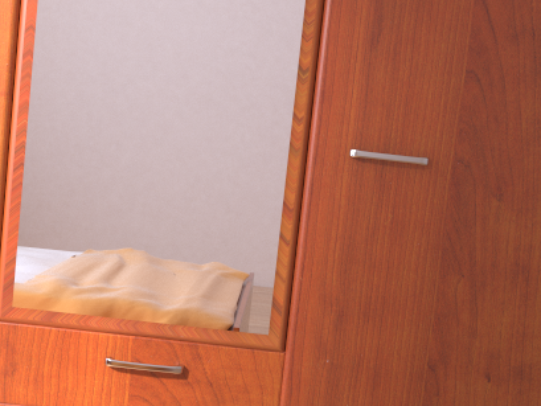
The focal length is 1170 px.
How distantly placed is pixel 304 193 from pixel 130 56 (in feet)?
1.65

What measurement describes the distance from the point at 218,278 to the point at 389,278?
1.30ft

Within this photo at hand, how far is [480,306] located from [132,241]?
821 millimetres

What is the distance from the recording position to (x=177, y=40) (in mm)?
2680

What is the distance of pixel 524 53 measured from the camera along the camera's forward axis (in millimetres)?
2671

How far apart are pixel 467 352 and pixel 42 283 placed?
100 centimetres

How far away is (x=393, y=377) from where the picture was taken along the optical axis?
273 centimetres

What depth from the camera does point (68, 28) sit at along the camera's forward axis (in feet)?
8.81

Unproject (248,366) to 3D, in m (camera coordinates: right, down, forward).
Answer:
(-0.05, 0.39, 2.74)

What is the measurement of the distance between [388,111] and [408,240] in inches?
11.7

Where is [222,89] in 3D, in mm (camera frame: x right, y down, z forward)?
(-107, -257, 2685)

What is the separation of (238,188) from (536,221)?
691mm

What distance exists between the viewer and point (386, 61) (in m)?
2.68

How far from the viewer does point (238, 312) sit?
272cm

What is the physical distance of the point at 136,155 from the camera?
2.70 m

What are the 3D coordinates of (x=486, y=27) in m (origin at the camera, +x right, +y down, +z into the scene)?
(0.49, -0.40, 2.67)

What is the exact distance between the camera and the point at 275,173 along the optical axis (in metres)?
2.69

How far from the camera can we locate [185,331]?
8.95ft
